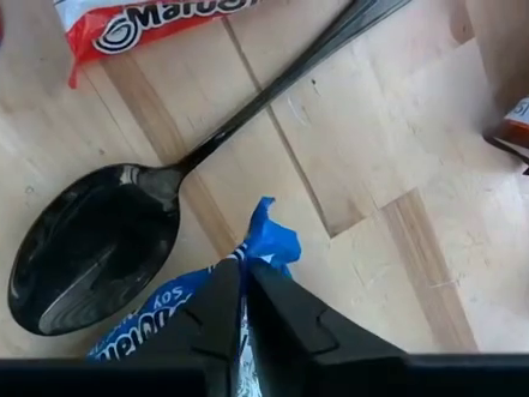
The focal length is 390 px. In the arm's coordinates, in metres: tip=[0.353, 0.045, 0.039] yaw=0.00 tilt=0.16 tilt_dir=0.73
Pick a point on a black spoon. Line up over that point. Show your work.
Black spoon: pixel (90, 259)
Going straight down, the gripper lands at: (224, 230)
Error right in the picture ≈ -0.050 m
Error up in the picture ≈ -0.006 m
Picture right, in the arm's axes = (cos(yaw), sin(yaw)) = (cos(0.00), sin(0.00)) = (1.000, 0.000)
Picture up, in the arm's axes = (-sin(yaw), cos(yaw)) = (0.000, 1.000)
Move = error right * picture right + error up * picture up = -0.050 * (1.000, 0.000) + (-0.006) * (0.000, 1.000) = (-0.050, -0.006) m
Target = tip + move = (0.353, 0.045) + (-0.050, -0.006) = (0.303, 0.039) m
Distance to move = sqrt((-0.050)^2 + (-0.006)^2) = 0.050 m
Lined up already (within 0.02 m)? 0.050 >= 0.02, so no
